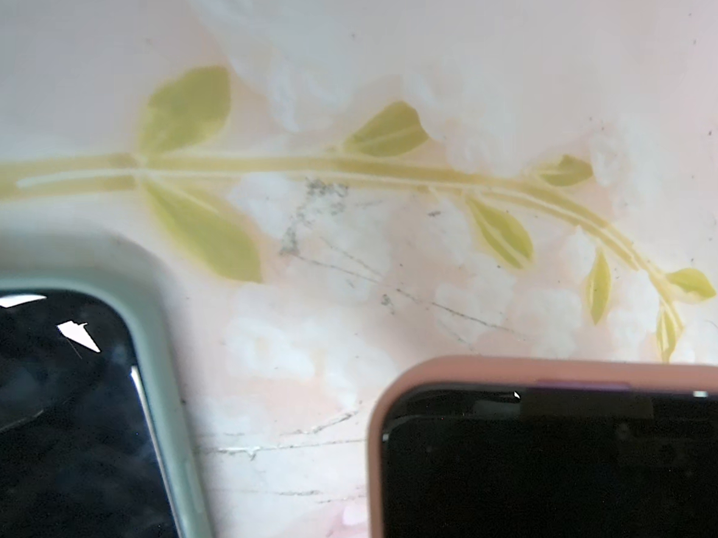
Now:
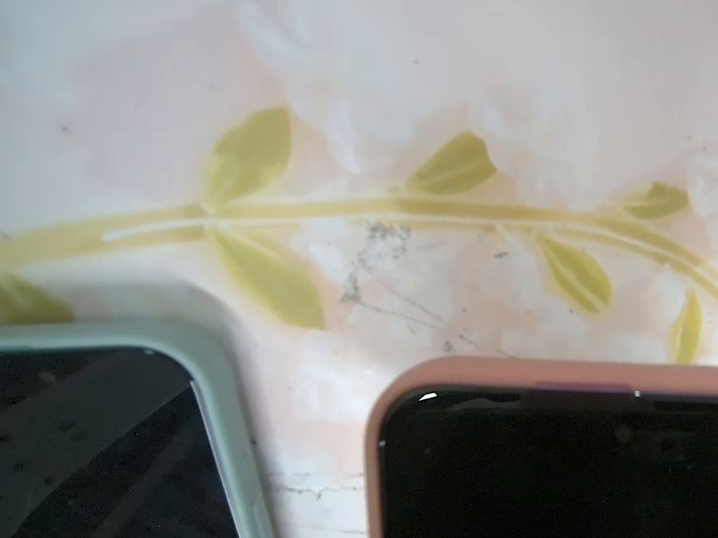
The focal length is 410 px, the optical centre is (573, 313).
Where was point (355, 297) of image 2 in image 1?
[294, 251]
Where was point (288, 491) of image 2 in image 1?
[219, 453]
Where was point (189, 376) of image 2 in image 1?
[123, 323]
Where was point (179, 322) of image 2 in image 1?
[103, 274]
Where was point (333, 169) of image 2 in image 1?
[272, 127]
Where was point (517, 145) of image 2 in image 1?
[445, 116]
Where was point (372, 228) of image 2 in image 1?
[311, 185]
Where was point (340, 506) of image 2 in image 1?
[276, 466]
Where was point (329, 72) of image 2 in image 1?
[270, 39]
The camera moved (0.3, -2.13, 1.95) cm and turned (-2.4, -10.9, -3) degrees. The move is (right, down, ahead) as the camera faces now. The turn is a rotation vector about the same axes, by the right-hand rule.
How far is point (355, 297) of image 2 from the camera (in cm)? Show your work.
Match in image 1: (294, 251)
Lens distortion: small
With the camera's turn undone = (294, 251) rotated by (2.4, 10.9, 3) degrees = (398, 229)
Shift in y = 229 - 297 = -68 px
Pixels from centre = 229 - 313 = -84 px
Depth = (focal length * move down - pixels from centre * move ahead) / shift = (410 * (-2.13) - (-84) * 1.95) / (-68) = (-873.3 - (-163.8)) / (-68) = -709.5 / (-68) = 10.4 cm
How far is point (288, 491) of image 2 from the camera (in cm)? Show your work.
Match in image 1: (219, 453)
Lens distortion: small, but non-square pixels can throw off triangulation
Estimated depth: about 12.3 cm
